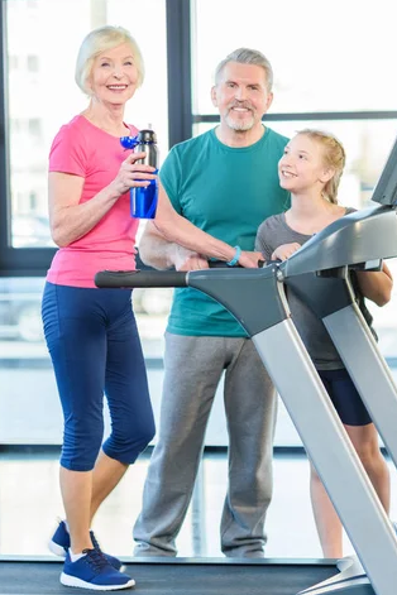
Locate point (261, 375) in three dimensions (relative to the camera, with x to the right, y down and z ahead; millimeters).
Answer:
(174, 218, 5293)

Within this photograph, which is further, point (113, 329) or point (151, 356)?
point (151, 356)

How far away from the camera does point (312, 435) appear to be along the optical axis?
13.6ft

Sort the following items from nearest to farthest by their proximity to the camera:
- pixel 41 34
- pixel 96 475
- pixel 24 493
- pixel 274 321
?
pixel 274 321
pixel 96 475
pixel 24 493
pixel 41 34

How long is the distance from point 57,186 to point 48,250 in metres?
4.08

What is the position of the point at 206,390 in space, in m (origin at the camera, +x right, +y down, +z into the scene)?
(0.02, 0.26, 5.36)

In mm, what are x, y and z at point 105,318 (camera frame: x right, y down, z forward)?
(-233, 54, 4764)

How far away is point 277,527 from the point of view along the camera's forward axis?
638cm

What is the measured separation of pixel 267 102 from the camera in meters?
5.29

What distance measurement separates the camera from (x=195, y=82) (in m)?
8.55

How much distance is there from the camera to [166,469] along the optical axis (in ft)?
17.6

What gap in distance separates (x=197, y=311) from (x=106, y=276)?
39.7 inches

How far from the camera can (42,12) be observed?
8706mm

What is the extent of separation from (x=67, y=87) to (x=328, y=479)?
493cm

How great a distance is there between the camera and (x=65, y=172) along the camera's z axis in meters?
4.66

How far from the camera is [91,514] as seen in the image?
4971mm

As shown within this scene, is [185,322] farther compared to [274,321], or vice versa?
[185,322]

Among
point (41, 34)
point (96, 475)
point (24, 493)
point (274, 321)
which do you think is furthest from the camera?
point (41, 34)

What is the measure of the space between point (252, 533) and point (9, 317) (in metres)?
3.78

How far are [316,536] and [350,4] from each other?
310cm

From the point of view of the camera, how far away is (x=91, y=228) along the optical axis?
4.69m

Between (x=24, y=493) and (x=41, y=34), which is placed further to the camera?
(x=41, y=34)

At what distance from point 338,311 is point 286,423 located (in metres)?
3.98
